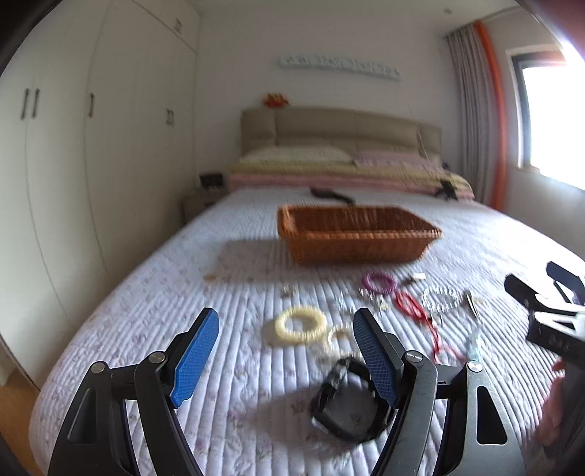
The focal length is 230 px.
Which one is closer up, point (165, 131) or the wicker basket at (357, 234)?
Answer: wicker basket at (357, 234)
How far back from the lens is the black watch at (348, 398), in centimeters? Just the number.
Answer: 15.1
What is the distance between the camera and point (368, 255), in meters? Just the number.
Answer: 0.350
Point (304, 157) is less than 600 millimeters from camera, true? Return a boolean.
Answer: false
